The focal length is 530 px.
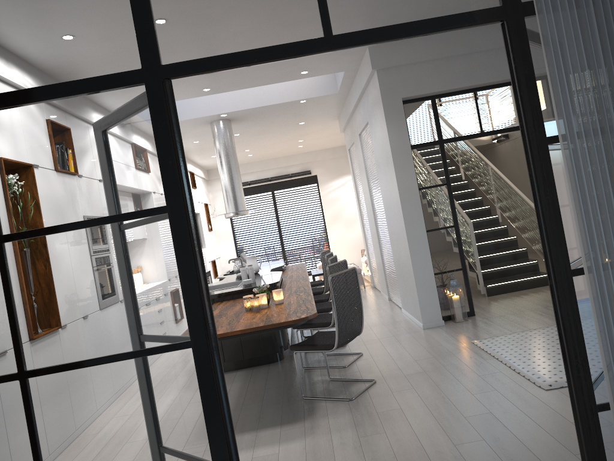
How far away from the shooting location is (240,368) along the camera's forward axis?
5.88m

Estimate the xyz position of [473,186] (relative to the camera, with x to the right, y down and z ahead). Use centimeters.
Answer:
(438, -79, 1394)

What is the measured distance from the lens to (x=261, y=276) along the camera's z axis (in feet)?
22.6

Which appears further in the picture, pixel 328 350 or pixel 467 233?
pixel 467 233

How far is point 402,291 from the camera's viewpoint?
713cm

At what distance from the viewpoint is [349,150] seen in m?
10.3

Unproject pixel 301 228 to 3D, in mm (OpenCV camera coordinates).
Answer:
(-160, 349, 14933)

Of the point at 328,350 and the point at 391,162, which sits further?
the point at 391,162

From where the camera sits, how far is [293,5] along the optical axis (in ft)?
6.64

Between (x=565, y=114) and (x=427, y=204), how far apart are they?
15.3 feet

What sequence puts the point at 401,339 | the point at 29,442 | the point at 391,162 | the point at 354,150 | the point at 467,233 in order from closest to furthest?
the point at 29,442
the point at 401,339
the point at 391,162
the point at 467,233
the point at 354,150

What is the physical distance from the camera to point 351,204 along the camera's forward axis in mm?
14593

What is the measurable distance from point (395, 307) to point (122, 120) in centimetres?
643

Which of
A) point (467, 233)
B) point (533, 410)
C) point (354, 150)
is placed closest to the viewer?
point (533, 410)

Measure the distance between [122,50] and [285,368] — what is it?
4.22 m

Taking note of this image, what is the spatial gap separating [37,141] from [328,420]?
2883 millimetres

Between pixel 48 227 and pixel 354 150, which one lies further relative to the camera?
pixel 354 150

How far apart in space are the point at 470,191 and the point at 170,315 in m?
8.57

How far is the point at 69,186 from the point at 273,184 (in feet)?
41.7

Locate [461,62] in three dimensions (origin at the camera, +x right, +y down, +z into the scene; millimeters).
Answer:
(1815, -1807, 6250)

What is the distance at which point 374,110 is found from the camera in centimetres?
680

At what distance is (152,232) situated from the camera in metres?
2.00

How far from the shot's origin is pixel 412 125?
6.42 m
